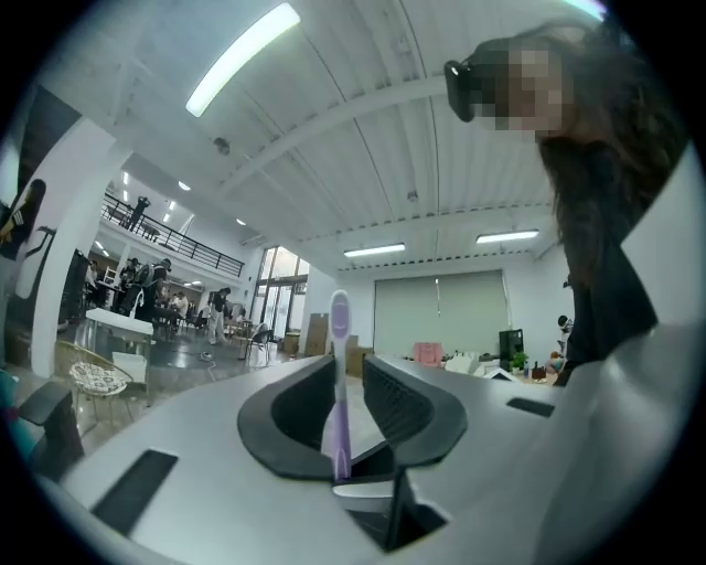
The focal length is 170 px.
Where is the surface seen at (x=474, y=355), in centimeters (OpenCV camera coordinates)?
(286.5, 180.7, 312.2)

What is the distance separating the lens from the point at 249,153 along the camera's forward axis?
1464 millimetres

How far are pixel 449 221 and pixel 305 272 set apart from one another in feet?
14.25

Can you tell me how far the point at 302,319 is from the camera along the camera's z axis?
16.070 ft

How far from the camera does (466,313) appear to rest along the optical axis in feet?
11.84

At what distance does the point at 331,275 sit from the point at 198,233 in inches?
192.37

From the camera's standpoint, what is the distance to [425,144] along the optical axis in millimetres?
1310

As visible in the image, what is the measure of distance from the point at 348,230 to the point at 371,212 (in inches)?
25.01

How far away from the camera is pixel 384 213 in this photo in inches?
95.63

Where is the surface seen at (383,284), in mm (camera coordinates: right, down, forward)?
(920, 173, 4685)

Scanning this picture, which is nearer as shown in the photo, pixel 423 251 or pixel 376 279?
pixel 423 251

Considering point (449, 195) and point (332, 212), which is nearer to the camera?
point (449, 195)

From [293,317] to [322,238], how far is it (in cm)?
295.5

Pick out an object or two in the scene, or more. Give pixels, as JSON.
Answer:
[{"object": "toothbrush", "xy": [338, 330]}]

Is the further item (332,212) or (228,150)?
(332,212)

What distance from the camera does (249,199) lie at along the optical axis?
7.139 feet

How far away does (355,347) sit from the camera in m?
3.98

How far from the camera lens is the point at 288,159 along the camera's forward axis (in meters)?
1.59
